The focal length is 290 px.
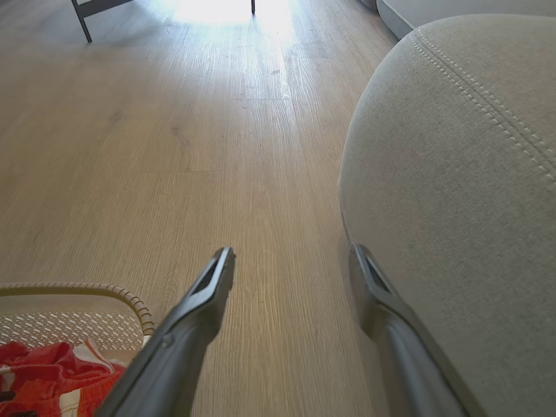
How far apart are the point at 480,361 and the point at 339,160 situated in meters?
0.519

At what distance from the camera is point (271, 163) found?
2.069ft

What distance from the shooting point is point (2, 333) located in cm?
28.8

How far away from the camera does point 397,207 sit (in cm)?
24.1

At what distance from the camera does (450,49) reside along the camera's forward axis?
8.49 inches

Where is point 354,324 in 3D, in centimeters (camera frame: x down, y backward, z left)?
(16.6, -40.5, -10.9)

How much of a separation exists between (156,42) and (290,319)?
1105 millimetres

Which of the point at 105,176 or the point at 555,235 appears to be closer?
the point at 555,235

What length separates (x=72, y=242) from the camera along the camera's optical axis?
1.635ft

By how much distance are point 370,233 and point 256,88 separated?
684mm

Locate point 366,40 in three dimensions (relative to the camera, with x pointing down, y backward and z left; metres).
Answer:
(-0.658, -1.098, -0.348)

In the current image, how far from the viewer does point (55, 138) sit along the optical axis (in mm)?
684

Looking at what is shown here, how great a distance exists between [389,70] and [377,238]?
0.537 feet

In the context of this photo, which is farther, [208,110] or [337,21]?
[337,21]

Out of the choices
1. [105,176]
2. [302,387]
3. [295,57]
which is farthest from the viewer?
[295,57]

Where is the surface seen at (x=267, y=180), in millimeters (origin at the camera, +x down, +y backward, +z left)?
(-58, -596, 21)

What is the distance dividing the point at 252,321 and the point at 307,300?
86mm

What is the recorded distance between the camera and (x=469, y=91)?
18.6 centimetres

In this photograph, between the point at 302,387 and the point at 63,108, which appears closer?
the point at 302,387

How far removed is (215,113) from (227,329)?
55.5 cm

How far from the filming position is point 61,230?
0.515m

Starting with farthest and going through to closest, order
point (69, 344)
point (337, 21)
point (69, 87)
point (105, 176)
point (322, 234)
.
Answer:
point (337, 21), point (69, 87), point (105, 176), point (322, 234), point (69, 344)

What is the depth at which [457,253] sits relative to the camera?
176mm
